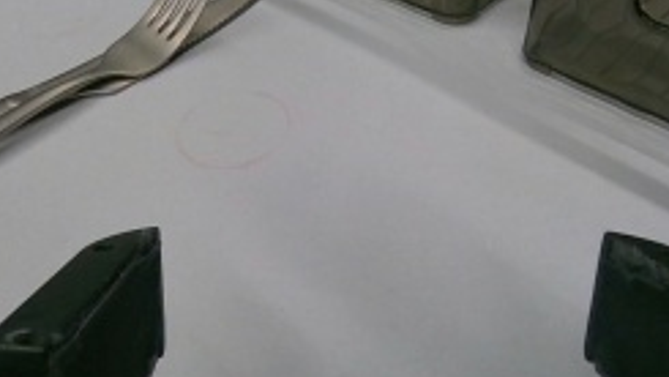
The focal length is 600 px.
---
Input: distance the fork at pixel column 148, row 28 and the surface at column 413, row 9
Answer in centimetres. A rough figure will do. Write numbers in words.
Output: Eleven centimetres.
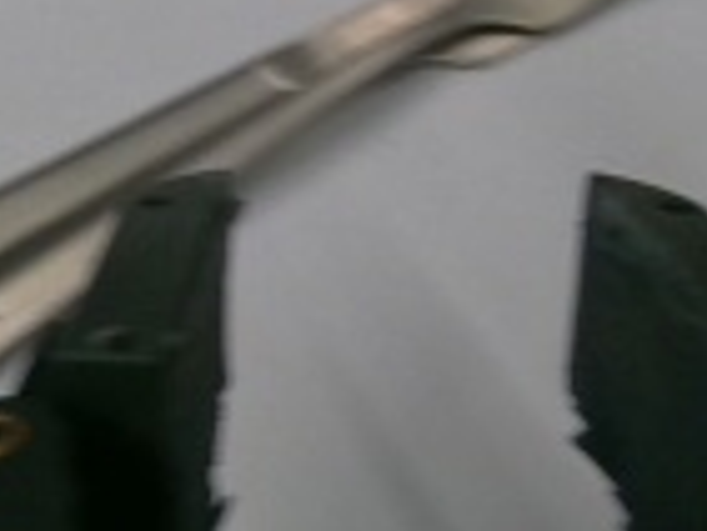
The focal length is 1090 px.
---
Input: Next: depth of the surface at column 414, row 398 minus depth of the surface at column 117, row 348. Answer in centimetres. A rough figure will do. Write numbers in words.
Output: Eight centimetres.
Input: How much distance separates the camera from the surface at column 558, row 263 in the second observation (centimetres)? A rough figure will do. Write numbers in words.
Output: Sixteen centimetres.
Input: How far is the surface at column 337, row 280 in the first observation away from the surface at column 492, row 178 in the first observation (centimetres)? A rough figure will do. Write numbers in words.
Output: Six centimetres.
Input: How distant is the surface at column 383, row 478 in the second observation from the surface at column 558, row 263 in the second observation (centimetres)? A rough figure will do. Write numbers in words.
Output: Four centimetres.
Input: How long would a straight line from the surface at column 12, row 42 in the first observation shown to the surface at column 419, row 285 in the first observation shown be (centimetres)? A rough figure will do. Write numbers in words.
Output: Twenty-one centimetres.
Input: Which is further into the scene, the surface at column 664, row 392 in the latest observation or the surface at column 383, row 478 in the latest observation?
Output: The surface at column 383, row 478 in the latest observation.
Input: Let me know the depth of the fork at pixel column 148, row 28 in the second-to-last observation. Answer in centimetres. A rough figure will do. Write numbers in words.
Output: Twenty-four centimetres.
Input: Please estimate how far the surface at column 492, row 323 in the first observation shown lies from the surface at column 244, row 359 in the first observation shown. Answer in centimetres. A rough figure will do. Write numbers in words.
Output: Six centimetres.
